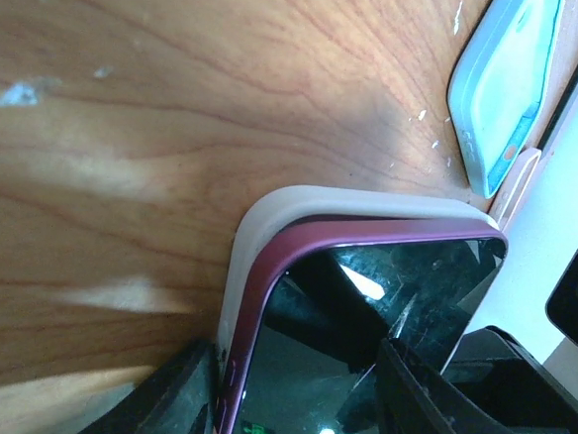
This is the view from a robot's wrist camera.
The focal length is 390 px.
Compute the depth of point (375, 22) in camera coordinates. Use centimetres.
9.2 centimetres

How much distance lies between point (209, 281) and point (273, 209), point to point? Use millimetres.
22 millimetres

